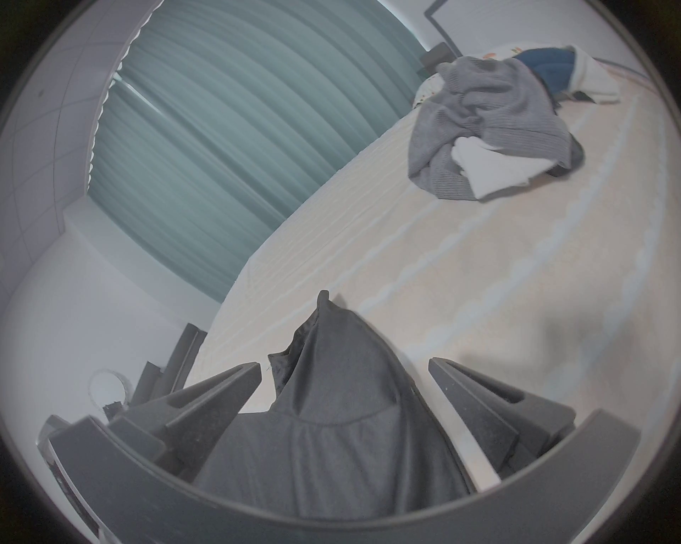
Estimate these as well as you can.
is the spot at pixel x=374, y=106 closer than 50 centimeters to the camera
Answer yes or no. No.
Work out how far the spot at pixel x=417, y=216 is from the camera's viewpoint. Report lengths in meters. Close to 0.241 meters.
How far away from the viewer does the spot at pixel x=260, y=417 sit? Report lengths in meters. 0.201 meters.
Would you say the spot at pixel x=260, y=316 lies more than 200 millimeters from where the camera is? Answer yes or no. Yes.
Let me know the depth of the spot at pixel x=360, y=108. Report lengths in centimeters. 98.2 centimeters from the camera.
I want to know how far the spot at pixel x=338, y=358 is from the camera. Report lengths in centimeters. Close to 18.6 centimeters.
